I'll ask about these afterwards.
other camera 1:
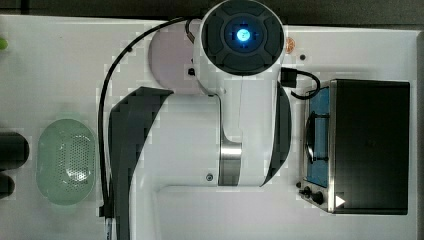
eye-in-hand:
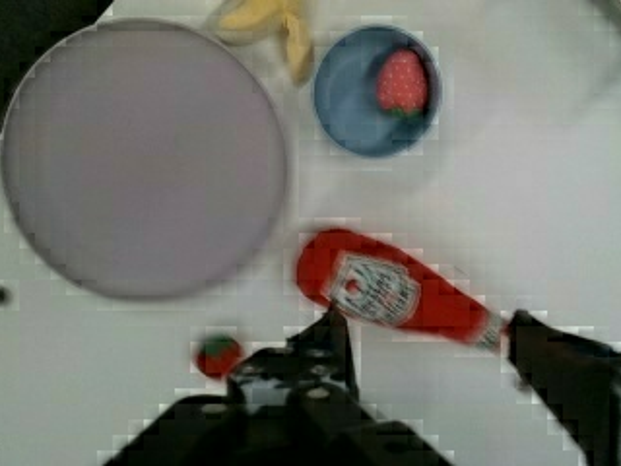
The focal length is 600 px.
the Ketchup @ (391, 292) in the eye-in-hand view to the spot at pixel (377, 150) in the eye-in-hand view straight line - 126mm
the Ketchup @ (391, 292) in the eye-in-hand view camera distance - 506mm
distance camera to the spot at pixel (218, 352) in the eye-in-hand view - 546mm
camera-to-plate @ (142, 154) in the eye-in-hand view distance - 537mm
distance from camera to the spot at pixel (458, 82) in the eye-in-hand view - 552mm
